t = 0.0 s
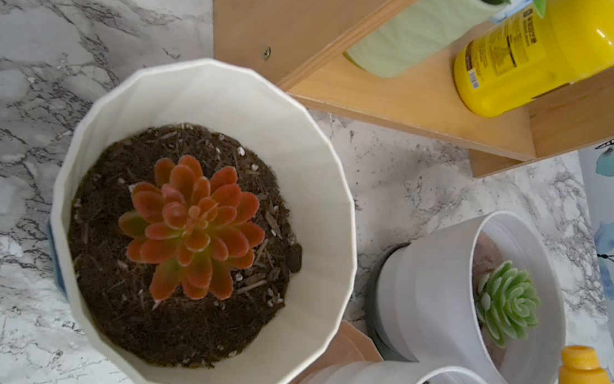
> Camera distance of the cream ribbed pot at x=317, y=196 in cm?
21.6 cm
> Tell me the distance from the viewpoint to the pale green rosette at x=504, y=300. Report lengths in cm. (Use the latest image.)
29.3 cm
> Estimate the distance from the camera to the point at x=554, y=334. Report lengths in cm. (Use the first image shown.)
32.7 cm
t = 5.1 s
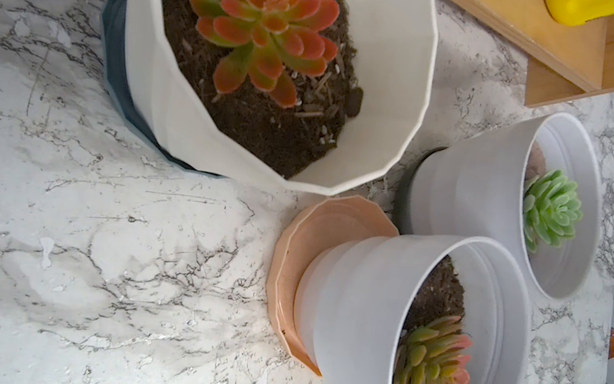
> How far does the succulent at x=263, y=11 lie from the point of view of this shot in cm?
15.3 cm
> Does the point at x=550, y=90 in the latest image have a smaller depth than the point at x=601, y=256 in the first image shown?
Yes
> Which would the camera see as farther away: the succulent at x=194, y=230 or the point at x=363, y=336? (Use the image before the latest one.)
The point at x=363, y=336
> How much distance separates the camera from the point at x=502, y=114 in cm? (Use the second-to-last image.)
39.7 cm
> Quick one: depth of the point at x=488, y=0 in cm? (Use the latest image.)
31.4 cm
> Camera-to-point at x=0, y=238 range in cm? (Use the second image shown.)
18.1 cm
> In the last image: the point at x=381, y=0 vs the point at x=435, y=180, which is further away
The point at x=435, y=180
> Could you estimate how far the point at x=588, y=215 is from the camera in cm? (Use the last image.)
33.3 cm
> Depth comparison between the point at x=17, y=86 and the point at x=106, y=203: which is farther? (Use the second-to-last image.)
The point at x=17, y=86
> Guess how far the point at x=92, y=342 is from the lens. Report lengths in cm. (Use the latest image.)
20.6 cm
